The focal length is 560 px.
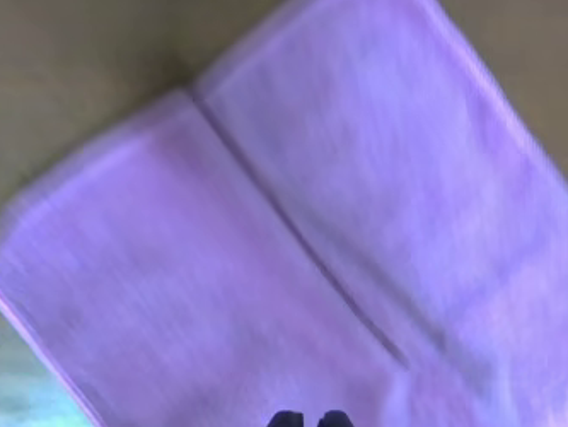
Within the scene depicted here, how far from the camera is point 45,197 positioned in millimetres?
238

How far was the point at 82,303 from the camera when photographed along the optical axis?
9.50 inches

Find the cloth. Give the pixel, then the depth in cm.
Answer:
[319, 260], 26.4 cm

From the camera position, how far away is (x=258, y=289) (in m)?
0.257

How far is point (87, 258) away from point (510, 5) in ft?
0.791

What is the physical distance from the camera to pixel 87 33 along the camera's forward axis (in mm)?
241

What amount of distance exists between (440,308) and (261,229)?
0.101 metres

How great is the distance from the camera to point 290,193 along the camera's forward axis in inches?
10.24

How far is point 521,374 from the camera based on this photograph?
28.9 cm

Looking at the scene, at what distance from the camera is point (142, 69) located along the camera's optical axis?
24.6 cm

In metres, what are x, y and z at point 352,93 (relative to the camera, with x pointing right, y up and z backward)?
(0.033, 0.057, -0.266)

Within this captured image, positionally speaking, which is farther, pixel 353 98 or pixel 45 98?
pixel 353 98

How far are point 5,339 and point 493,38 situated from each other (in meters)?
0.270

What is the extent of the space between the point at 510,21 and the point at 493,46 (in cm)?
1.7

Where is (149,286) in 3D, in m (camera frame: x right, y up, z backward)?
(-0.059, -0.032, -0.247)

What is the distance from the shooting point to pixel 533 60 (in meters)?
0.288

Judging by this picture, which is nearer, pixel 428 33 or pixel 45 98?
pixel 45 98
